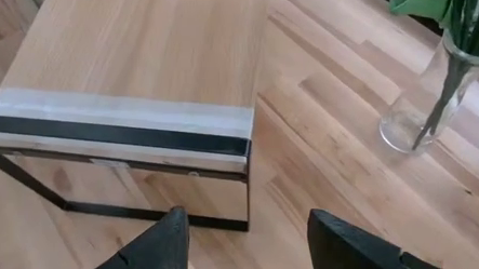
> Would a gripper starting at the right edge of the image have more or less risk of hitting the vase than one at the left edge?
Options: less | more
more
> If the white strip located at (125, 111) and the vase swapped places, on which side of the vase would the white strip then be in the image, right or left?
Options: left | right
right
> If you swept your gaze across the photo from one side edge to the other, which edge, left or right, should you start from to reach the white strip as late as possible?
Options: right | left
right
